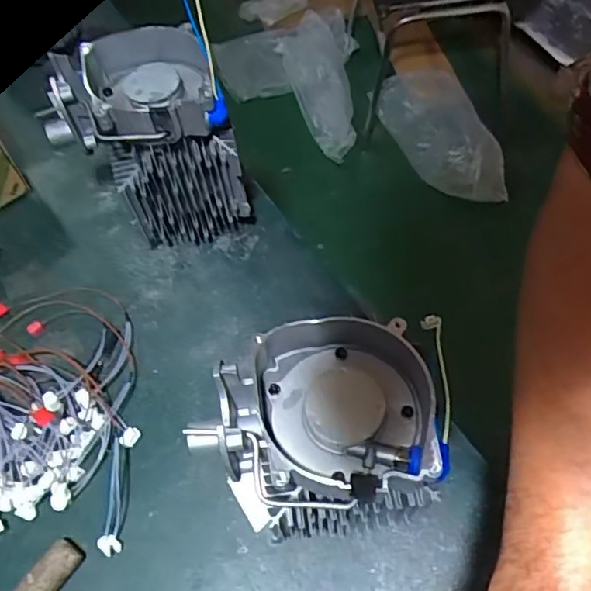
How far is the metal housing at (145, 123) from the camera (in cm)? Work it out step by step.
Endpoints: (103, 36), (175, 244)
Real span ≈ 21.9 cm
Span in the image = √((175 - 103)² + (244 - 36)²) = 220 px
Focal length ≈ 580 px
Depth = focal length × real span / span in the image = 580 × 21.9 / 220 = 57.7 cm
